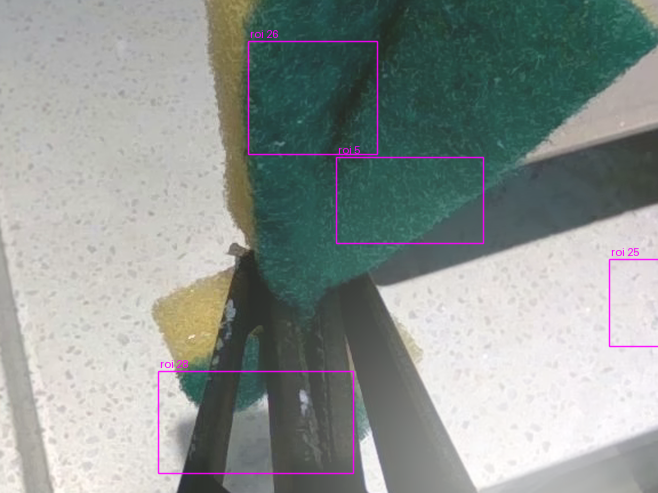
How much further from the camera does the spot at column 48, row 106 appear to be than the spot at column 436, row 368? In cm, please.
6.7 cm

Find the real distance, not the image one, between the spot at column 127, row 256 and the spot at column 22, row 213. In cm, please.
6.3 cm

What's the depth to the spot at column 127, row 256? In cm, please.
35.6 cm

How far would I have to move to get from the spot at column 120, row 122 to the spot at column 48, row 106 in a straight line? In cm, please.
4.4 cm

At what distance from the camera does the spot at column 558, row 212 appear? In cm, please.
39.3 cm

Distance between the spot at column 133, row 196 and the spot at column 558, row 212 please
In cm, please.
21.6 cm

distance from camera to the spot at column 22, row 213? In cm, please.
36.6 cm

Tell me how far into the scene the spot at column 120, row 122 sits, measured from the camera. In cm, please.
40.1 cm

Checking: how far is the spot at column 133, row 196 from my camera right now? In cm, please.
37.5 cm

